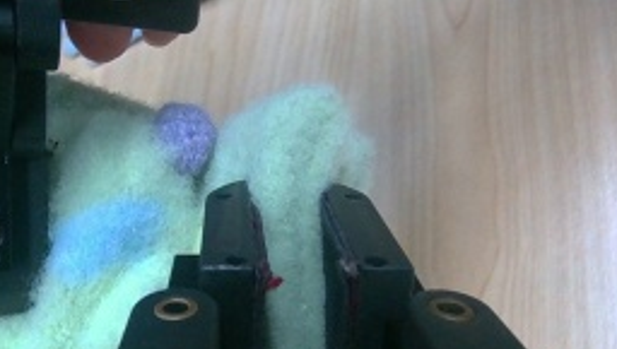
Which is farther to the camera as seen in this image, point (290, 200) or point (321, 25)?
point (321, 25)

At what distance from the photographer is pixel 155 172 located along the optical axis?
0.11 meters

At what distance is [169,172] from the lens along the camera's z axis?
115mm

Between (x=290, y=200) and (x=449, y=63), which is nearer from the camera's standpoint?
(x=290, y=200)

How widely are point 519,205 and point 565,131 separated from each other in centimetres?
3.3

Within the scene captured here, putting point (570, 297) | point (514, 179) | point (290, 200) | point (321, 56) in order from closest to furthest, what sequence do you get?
point (290, 200) < point (570, 297) < point (514, 179) < point (321, 56)

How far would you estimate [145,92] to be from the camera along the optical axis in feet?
1.00

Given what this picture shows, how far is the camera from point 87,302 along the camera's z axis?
0.10m

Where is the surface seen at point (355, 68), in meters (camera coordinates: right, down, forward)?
(0.021, -0.049, 0.253)

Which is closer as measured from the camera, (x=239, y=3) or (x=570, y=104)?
(x=570, y=104)

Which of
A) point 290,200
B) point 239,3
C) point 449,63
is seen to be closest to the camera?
point 290,200

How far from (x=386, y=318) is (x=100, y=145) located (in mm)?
81

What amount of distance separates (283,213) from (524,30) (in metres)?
0.17

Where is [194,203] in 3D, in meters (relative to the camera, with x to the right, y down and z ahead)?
(-0.025, 0.006, 0.113)

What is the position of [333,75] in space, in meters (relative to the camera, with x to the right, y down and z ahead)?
(0.011, -0.047, 0.256)

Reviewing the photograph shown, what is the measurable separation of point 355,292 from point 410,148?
0.517 ft

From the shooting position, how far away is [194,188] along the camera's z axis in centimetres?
11.6

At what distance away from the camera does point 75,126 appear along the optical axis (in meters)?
0.12

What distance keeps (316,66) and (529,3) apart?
0.302ft

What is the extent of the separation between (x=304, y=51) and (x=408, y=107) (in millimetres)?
66

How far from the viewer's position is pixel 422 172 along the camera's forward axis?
22.0 cm

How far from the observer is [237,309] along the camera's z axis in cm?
7.4

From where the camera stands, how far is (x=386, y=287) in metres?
0.07
